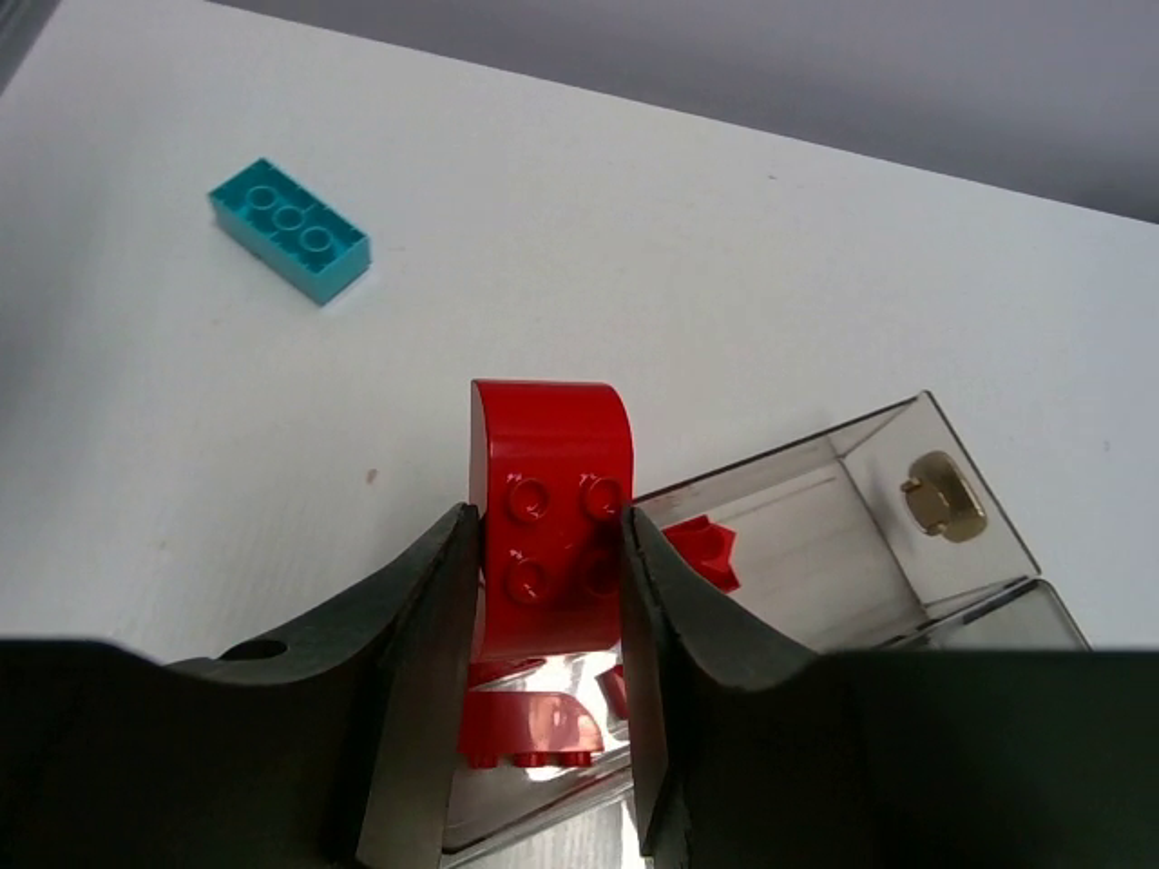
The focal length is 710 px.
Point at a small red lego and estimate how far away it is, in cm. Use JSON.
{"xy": [549, 442], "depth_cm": 14.5}
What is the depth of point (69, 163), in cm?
32.3
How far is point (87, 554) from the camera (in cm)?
25.9
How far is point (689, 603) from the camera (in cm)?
9.4
